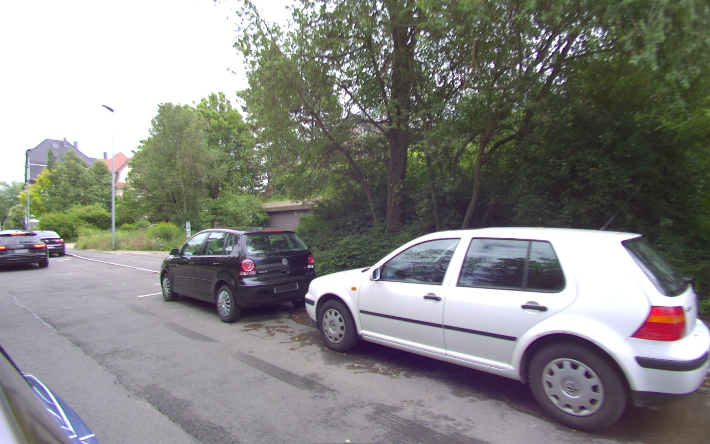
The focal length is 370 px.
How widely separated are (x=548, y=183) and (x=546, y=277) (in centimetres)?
312

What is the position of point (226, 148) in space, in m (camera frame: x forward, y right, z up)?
(29.75, -9.92, 5.69)

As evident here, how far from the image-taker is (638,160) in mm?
5376

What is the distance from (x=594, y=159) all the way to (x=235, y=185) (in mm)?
24715

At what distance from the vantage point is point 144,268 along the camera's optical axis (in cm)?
1298

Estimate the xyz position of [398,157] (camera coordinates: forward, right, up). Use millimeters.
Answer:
(10352, 1362, 1718)

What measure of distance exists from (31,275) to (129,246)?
9.36 meters

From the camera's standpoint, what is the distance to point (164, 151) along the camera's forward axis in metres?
26.3

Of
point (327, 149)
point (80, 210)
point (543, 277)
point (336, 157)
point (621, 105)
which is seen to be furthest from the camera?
point (80, 210)

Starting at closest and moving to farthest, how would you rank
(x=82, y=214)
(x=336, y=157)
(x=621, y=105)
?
(x=621, y=105) → (x=336, y=157) → (x=82, y=214)

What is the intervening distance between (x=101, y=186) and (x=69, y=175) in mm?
3779

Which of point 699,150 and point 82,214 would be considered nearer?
point 699,150

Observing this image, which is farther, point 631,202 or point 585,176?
point 585,176

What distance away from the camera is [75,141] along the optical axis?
70.7 metres

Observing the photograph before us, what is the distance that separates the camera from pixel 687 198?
571 cm

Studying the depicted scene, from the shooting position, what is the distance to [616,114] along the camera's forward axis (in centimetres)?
560

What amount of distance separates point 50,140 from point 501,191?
83.7 meters

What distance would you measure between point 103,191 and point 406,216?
178ft

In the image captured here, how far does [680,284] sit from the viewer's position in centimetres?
243

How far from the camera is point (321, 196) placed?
13811 mm

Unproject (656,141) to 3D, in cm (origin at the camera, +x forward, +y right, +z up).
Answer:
(531, 441, 110)

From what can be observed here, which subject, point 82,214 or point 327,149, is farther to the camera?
point 82,214

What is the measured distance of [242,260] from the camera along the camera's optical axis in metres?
5.52
